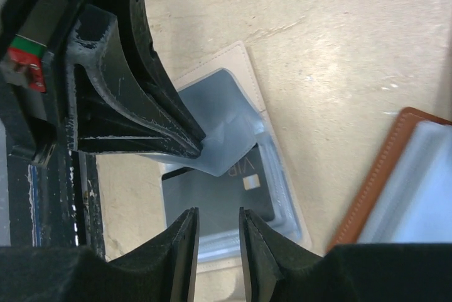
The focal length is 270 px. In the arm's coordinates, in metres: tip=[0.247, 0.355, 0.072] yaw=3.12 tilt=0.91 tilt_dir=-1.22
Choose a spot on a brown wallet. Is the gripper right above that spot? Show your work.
Brown wallet: at (410, 116)
Going straight down, the gripper lands at: (253, 209)
Error right in the image ≈ 0.100 m
Error up in the image ≈ 0.058 m
Image right, in the arm's axes = (cos(yaw), sin(yaw)) = (cos(3.12), sin(3.12)) = (-1.000, 0.022)
Image up, in the arm's axes = (-sin(yaw), cos(yaw)) = (-0.022, -1.000)
Move = error right * image right + error up * image up = 0.100 * (-1.000, 0.022) + 0.058 * (-0.022, -1.000) = (-0.101, -0.056) m
Target = tip + move = (0.247, 0.355) + (-0.101, -0.056) = (0.146, 0.299) m
Distance to move = sqrt((-0.101)^2 + (-0.056)^2) = 0.115 m
Lined up (within 0.02 m)? 0.115 >= 0.02, so no
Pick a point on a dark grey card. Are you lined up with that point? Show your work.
Dark grey card: at (231, 191)
Going straight down, the gripper lands at: (253, 209)
Error right in the image ≈ -0.008 m
Error up in the image ≈ 0.014 m
Image right, in the arm's axes = (cos(yaw), sin(yaw)) = (cos(3.12), sin(3.12)) = (-1.000, 0.022)
Image up, in the arm's axes = (-sin(yaw), cos(yaw)) = (-0.022, -1.000)
Move = error right * image right + error up * image up = -0.008 * (-1.000, 0.022) + 0.014 * (-0.022, -1.000) = (0.008, -0.014) m
Target = tip + move = (0.247, 0.355) + (0.008, -0.014) = (0.255, 0.341) m
Distance to move = sqrt(0.008^2 + (-0.014)^2) = 0.016 m
Lined up (within 0.02 m)? 0.016 < 0.02, so yes
